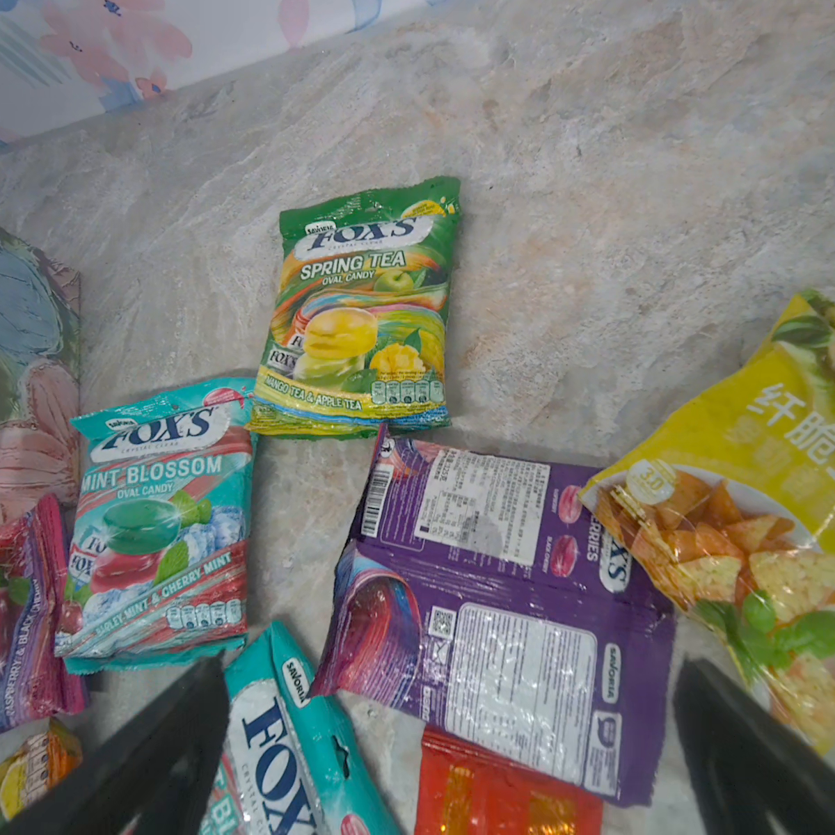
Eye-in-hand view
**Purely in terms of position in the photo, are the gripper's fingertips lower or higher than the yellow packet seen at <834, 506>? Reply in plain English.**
The gripper's fingertips are lower in the photo.

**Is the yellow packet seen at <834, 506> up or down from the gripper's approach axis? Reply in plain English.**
In the gripper's frame, pointing straight at the yellow packet seen at <834, 506> requires the gripper to move down.

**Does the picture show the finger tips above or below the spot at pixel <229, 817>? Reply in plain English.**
The finger tips appear above the spot at pixel <229, 817> in the picture.

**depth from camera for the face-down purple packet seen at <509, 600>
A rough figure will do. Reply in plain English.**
Somewhere near 0.22 m.

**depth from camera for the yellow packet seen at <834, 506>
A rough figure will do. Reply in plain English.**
Somewhere near 0.19 m.

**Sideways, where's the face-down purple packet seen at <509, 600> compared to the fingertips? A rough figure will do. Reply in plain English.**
For the face-down purple packet seen at <509, 600>: 0.03 m right.

